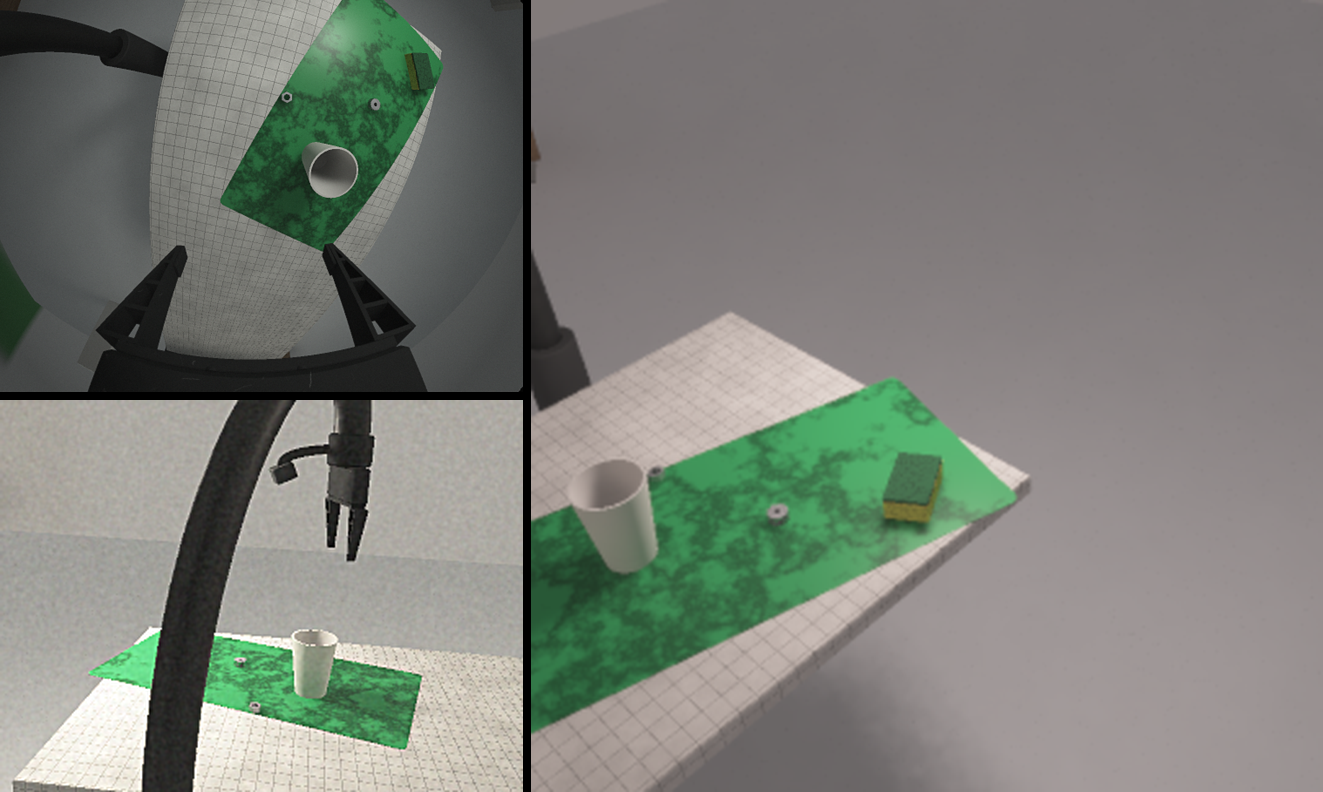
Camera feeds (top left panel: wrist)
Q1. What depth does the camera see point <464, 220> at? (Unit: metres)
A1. ~1.38 m

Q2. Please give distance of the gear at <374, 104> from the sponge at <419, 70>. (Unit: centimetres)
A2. ~15 cm

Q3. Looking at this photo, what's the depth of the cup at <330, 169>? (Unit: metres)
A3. ~0.40 m

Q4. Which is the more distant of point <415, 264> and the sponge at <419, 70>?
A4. Point <415, 264>

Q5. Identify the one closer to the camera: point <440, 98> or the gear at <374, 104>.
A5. The gear at <374, 104>

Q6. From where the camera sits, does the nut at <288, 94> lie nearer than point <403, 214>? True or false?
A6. True

